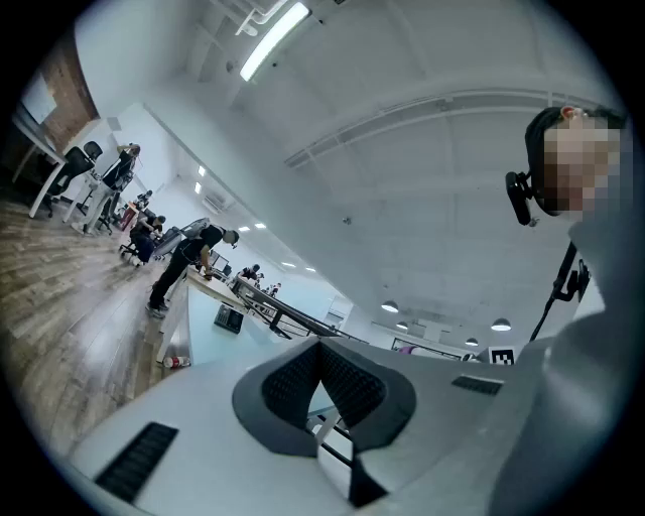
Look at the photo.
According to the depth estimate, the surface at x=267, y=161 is 2.6 m from the camera.
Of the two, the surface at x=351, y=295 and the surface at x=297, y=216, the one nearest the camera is the surface at x=297, y=216.
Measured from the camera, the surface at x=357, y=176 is 2.6 m away.
